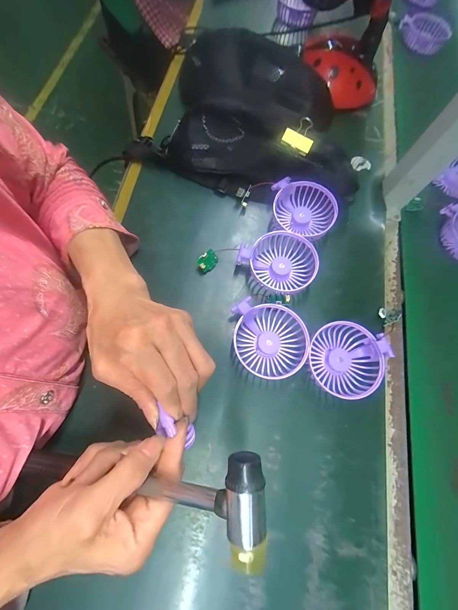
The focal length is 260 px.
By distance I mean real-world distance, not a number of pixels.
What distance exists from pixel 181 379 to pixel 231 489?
8.1cm

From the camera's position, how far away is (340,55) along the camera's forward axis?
0.44m

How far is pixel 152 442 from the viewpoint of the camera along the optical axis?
20.5cm

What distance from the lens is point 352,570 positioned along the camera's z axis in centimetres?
27.1

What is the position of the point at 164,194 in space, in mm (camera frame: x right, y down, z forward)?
(-100, -171, 408)

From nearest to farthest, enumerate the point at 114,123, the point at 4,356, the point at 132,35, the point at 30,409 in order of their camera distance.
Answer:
1. the point at 4,356
2. the point at 30,409
3. the point at 132,35
4. the point at 114,123

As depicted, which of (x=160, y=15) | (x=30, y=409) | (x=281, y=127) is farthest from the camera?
(x=160, y=15)

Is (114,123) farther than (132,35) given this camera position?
Yes

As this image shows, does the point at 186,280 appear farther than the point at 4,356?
Yes

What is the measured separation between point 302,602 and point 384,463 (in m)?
0.16

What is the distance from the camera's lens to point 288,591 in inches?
10.33

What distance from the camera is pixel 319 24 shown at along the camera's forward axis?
48.5cm

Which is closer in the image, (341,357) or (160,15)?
(341,357)

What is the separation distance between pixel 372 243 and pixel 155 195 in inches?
13.35

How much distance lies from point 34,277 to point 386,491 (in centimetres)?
42.6

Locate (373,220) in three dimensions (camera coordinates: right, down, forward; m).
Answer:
(0.226, -0.132, 0.411)

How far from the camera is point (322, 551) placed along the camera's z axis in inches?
10.82

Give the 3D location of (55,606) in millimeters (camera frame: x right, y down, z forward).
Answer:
(-167, 289, 252)

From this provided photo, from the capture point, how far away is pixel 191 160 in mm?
404

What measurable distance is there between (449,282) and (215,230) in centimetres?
45.4

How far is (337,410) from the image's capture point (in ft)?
1.05

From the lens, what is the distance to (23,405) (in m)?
0.23

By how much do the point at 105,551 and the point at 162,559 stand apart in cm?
14.2
